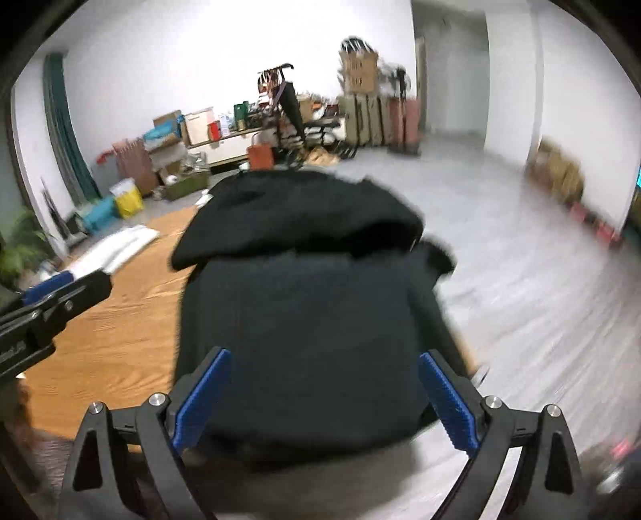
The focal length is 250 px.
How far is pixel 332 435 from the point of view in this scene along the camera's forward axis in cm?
15.2

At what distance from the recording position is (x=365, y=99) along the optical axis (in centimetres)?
216.6

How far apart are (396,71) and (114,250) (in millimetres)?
2904

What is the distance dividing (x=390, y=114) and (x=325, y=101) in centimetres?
76.8

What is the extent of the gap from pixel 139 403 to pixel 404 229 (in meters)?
0.451

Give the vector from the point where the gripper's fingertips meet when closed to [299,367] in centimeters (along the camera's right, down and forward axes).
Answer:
(-1.8, 3.3, 5.1)

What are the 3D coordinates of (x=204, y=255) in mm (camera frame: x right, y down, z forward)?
(-161, -31, 314)

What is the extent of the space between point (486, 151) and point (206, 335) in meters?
4.256

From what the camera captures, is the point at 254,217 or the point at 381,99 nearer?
the point at 254,217

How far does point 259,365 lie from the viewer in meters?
0.177

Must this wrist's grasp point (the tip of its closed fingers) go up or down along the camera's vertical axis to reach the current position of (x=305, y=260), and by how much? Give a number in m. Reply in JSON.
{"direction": "up", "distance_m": 0.055}

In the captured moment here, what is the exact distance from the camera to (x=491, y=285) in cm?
90.0

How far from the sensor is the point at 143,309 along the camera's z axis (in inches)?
14.64

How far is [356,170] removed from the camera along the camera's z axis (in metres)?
2.008

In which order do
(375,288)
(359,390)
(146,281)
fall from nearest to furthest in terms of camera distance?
1. (359,390)
2. (375,288)
3. (146,281)

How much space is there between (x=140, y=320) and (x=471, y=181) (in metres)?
2.433

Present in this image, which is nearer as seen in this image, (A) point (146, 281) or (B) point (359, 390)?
(B) point (359, 390)

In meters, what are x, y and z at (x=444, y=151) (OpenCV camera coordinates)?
(1.595, -1.640, 2.613)

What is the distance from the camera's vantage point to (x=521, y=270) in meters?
0.948

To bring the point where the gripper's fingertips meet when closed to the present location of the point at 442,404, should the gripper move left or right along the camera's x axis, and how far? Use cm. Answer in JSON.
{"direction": "right", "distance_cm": 4.7}

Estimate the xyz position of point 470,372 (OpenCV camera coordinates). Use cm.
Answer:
(16.2, 10.3, 21.8)

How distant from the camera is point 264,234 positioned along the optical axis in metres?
0.318

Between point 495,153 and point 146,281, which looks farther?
point 495,153

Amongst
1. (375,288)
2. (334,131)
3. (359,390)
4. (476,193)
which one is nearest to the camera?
(359,390)

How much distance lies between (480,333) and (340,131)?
7.544 ft

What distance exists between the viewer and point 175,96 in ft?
5.953

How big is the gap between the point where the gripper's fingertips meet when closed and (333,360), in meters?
0.064
